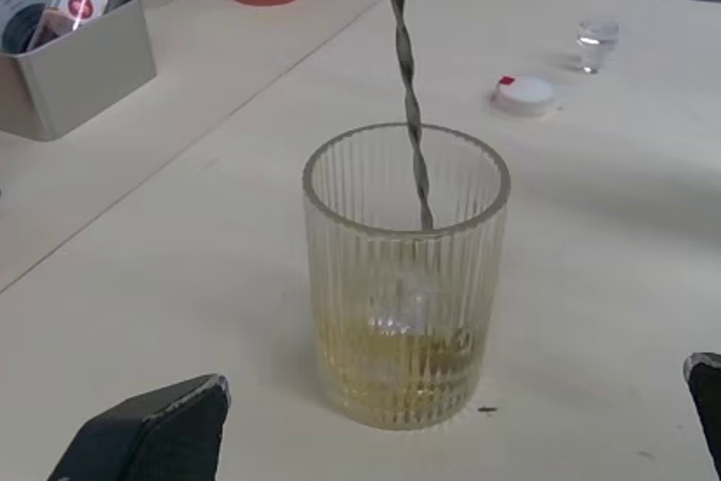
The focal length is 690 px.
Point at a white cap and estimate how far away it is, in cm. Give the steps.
Pixel: (522, 94)
Edges: (494, 96), (555, 96)
Size in pixels = 555 - 494 = 61 px
Actual size ≈ 3.9 cm
Distance from the camera = focal length * actual size / size in pixels = 690 * 3.9 / 61 = 44.1 cm
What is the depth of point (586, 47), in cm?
50.0
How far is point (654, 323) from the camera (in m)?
0.304
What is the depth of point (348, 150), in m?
0.242
